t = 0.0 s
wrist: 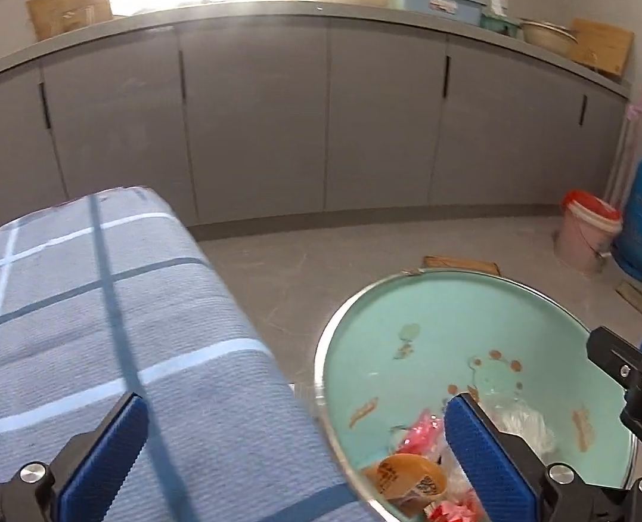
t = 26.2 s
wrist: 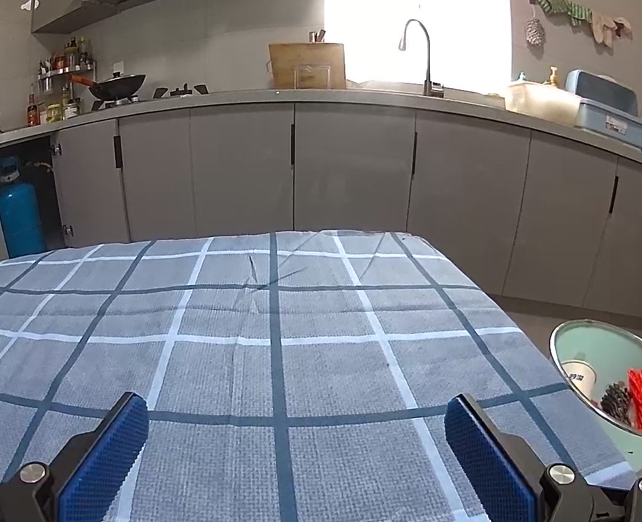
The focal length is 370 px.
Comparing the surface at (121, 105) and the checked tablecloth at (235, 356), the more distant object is the surface at (121, 105).
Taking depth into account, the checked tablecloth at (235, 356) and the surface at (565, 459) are 299 mm apart.
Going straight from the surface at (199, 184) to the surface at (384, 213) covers 737 mm.
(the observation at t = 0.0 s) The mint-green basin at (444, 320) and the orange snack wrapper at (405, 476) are 140 mm apart.
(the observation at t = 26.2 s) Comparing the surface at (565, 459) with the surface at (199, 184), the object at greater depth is the surface at (199, 184).
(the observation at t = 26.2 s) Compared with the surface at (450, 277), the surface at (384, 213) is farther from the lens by 822 mm.
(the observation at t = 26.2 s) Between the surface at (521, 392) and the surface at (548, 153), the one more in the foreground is the surface at (521, 392).
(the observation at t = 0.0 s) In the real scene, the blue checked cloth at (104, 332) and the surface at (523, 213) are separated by 1724 mm, point to point.
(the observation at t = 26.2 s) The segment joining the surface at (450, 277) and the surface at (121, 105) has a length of 1665 mm.
